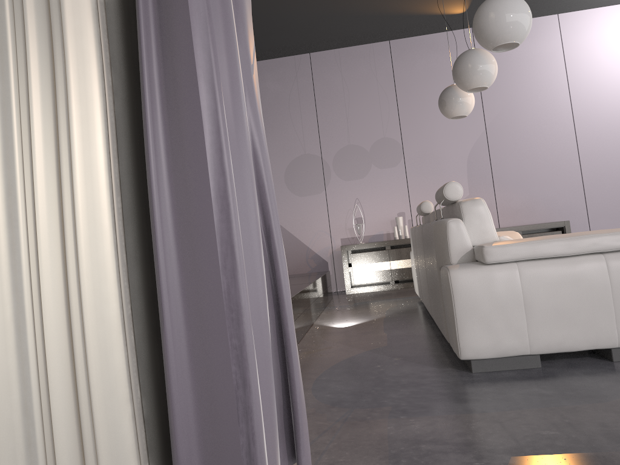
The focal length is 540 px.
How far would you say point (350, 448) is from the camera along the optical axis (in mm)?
1609

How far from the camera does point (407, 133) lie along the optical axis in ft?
21.4

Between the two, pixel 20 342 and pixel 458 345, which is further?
pixel 458 345

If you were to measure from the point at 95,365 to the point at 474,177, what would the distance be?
6061 millimetres

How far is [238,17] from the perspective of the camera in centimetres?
145

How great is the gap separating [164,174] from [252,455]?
49cm

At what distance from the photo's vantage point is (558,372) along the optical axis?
215 cm

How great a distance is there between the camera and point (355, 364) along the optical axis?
8.80 feet

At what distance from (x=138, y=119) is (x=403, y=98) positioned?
19.1ft

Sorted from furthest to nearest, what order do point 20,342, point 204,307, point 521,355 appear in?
point 521,355 → point 204,307 → point 20,342

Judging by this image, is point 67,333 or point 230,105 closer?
point 67,333

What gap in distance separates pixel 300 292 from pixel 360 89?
3.61 m

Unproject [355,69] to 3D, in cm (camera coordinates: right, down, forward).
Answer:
(56, -170, 667)

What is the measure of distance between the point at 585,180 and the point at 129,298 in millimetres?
6400

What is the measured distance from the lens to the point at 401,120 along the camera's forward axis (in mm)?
6558

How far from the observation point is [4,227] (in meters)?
0.64

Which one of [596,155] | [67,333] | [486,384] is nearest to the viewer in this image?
[67,333]

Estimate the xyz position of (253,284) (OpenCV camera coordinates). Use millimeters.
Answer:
(-106, 149, 1018)

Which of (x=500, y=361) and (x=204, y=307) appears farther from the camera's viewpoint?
(x=500, y=361)

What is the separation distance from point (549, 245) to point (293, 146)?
4.73m

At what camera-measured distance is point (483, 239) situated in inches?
99.2

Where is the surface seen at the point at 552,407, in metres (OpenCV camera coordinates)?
(0.80, 0.66, 1.77)

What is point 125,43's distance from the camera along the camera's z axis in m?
1.03
